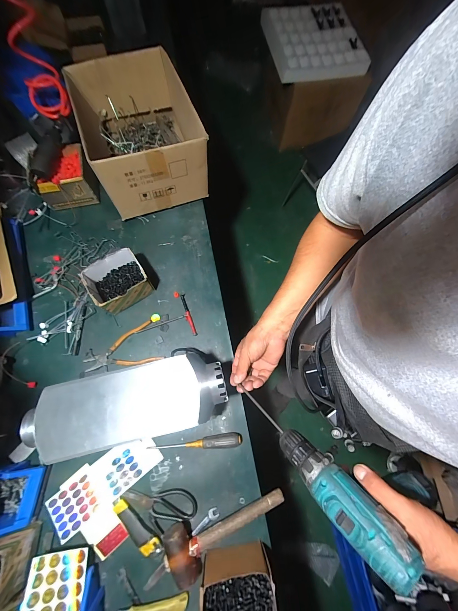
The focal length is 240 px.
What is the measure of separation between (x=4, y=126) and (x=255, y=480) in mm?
1389

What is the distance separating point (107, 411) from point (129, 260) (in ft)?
1.343

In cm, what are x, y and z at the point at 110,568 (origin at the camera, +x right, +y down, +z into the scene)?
(-26.3, 58.1, 53.5)

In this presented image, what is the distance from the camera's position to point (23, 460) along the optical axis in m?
0.578

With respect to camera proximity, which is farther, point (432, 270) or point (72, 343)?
point (72, 343)

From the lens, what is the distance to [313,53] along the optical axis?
1374mm

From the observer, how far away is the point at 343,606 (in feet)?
3.497

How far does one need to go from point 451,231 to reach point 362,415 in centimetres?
29.2

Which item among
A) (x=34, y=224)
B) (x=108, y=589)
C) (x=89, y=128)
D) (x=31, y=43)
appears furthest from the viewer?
(x=31, y=43)

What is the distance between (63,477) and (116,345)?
324 mm

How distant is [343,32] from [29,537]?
2.509 metres

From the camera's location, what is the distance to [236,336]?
161.9 centimetres

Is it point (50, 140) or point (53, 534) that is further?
point (50, 140)

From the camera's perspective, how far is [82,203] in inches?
30.38

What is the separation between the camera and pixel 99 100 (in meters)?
0.755

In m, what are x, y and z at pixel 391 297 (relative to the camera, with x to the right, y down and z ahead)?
(0.153, -0.008, 0.227)

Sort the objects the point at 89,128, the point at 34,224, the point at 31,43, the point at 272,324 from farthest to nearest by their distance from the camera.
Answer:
the point at 31,43 > the point at 34,224 > the point at 89,128 > the point at 272,324

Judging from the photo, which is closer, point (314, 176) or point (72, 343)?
point (72, 343)

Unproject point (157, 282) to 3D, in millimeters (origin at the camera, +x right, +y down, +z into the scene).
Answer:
(-210, -68, 714)

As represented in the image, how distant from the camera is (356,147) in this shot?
0.784 ft

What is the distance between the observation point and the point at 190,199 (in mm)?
778

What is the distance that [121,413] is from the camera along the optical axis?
43.7 centimetres

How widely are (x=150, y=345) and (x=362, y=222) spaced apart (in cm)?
58.0
